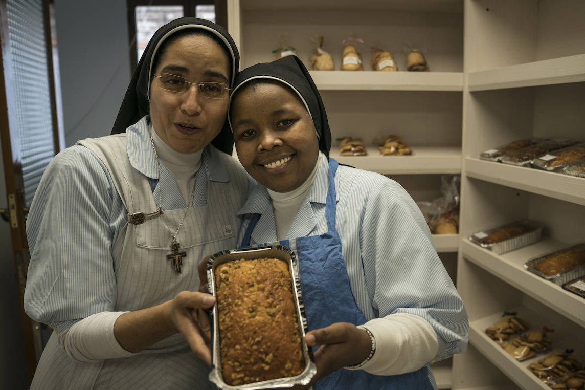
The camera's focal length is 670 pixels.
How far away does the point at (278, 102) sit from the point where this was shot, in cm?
124 centimeters

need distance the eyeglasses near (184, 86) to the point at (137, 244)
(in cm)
31 centimeters

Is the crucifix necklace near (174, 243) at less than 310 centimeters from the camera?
Yes

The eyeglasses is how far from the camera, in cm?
127 centimeters

